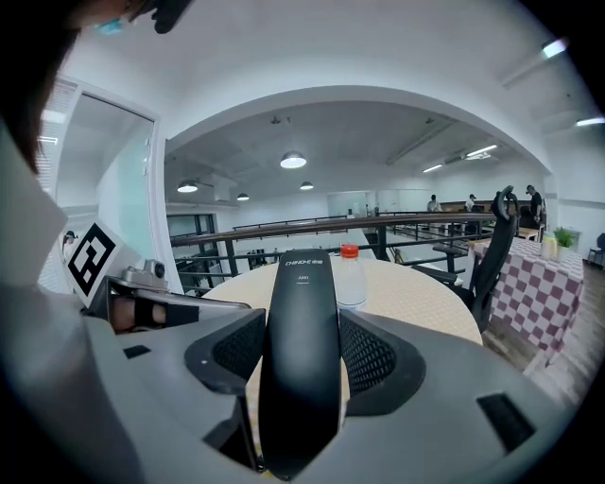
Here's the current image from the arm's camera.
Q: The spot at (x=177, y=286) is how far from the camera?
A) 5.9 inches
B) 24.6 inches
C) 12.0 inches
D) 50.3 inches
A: D
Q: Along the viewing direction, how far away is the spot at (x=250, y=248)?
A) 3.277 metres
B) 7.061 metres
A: B
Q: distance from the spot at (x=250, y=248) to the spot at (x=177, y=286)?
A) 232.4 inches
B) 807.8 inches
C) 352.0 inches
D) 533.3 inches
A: A
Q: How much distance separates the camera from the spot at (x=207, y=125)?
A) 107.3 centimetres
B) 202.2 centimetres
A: A
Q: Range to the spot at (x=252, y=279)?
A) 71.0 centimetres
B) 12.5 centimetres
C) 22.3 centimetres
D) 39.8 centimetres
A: A
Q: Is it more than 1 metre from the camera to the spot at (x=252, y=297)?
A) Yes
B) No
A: B
